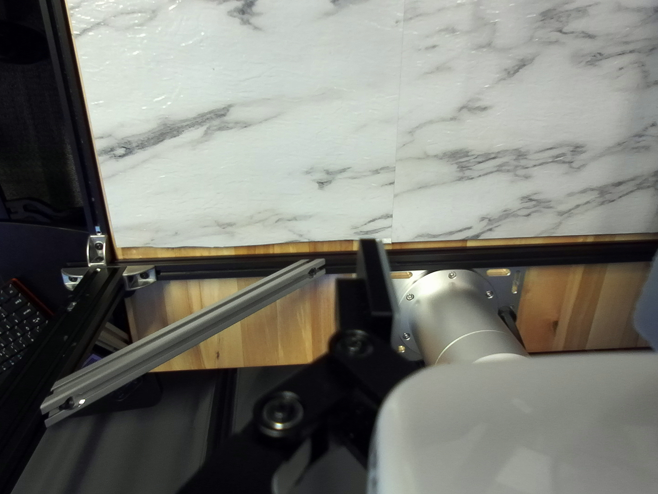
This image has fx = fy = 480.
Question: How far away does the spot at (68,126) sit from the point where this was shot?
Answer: approximately 0.467m

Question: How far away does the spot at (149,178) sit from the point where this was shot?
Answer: approximately 0.495m

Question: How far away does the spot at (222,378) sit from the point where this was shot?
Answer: approximately 1.073m

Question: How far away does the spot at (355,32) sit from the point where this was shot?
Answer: approximately 0.456m

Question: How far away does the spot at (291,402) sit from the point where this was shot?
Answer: approximately 0.094m

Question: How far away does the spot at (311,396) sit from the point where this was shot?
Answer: approximately 0.097m

